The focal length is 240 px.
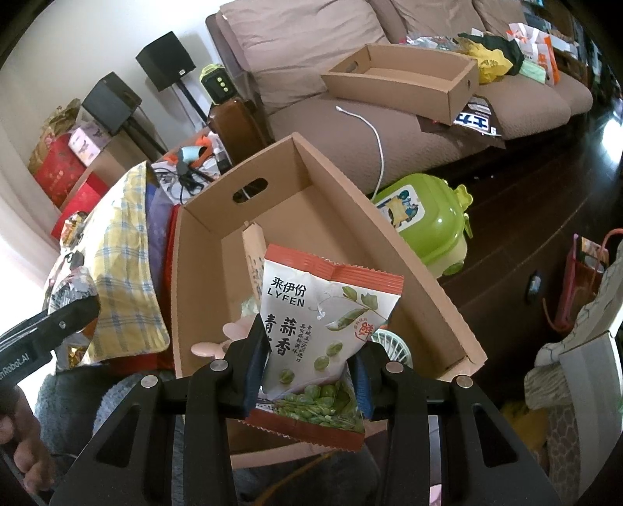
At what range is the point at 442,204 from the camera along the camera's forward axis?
0.39 metres

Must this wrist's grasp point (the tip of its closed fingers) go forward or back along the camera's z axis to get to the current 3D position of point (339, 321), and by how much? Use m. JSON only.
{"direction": "back", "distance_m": 0.029}

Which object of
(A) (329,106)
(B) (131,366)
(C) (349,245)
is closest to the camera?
(B) (131,366)

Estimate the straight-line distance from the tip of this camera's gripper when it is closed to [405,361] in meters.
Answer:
0.14

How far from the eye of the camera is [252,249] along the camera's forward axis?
1.124 feet

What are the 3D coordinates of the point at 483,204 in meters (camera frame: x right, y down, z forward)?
(0.649, -0.196, 0.684)

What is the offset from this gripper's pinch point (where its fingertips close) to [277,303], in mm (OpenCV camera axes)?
(-14, -16, -21)

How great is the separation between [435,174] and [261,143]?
41.6 cm

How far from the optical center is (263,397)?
9.6 centimetres

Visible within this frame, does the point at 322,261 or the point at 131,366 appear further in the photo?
the point at 131,366

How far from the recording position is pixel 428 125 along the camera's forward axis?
413 millimetres

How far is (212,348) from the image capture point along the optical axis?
0.22 metres

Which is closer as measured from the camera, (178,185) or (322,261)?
(322,261)

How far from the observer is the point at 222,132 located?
39.4 centimetres

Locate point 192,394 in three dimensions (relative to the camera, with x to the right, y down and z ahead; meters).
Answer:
(-0.035, 0.043, 0.060)

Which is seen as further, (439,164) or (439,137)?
(439,164)

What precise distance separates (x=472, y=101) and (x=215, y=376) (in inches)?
27.53

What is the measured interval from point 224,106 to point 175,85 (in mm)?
740

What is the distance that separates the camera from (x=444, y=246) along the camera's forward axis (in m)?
0.39

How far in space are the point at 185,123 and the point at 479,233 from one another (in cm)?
132.9

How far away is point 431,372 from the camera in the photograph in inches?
8.14

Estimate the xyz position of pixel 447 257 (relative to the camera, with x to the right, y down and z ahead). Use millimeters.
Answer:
(278, -3, 412)

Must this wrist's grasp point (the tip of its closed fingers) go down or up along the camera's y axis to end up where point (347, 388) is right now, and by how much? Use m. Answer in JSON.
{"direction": "down", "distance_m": 0.023}

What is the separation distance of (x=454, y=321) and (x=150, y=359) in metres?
0.31

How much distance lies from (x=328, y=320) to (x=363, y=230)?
6.98 inches

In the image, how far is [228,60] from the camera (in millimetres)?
723

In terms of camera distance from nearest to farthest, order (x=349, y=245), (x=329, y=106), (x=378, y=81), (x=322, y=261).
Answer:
1. (x=322, y=261)
2. (x=349, y=245)
3. (x=378, y=81)
4. (x=329, y=106)
